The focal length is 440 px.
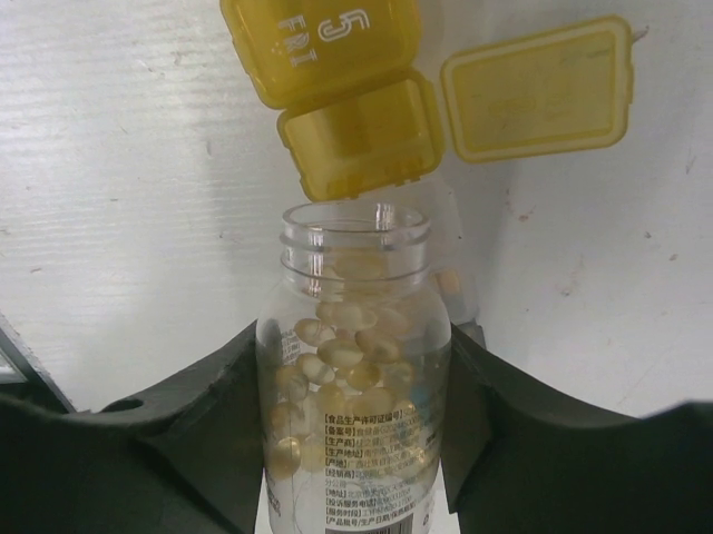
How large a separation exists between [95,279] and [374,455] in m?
0.135

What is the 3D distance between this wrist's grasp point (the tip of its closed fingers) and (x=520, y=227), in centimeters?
6.8

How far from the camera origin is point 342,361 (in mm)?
94

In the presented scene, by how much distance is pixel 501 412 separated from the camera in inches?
2.89

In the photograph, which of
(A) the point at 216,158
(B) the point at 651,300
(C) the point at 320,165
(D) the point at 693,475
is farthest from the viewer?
(B) the point at 651,300

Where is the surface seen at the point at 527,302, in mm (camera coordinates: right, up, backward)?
(68, -13, -175)

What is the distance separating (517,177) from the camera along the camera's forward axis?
14.3 cm

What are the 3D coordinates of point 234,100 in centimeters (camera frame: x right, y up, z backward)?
(-3.7, 5.1, -12.9)

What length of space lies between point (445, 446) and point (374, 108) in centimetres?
9.1

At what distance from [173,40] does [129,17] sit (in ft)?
0.039

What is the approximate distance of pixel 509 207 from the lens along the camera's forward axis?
0.491 feet

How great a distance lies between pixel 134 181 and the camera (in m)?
0.145

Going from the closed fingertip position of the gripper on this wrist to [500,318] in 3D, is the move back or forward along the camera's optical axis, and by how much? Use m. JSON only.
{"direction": "forward", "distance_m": 0.031}

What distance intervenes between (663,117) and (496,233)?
0.060 metres

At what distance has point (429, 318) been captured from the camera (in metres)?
0.103

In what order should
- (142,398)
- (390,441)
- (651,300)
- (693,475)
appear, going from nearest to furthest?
1. (693,475)
2. (142,398)
3. (390,441)
4. (651,300)

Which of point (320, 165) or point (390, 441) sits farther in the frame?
point (320, 165)

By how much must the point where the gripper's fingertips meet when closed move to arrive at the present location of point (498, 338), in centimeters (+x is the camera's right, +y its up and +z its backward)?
(6.2, -1.2, -3.8)

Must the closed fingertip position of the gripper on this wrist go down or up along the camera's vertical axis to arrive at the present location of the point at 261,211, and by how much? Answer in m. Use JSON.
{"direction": "up", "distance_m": 0.038}

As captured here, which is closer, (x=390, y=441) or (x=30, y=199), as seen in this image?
(x=390, y=441)

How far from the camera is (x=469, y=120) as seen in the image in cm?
11.0

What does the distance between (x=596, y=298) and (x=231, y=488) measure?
15.3 centimetres

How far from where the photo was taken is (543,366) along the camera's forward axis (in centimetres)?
19.8

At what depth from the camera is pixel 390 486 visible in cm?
10.2

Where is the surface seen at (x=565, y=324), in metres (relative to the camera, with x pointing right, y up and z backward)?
(0.087, -0.023, -0.182)
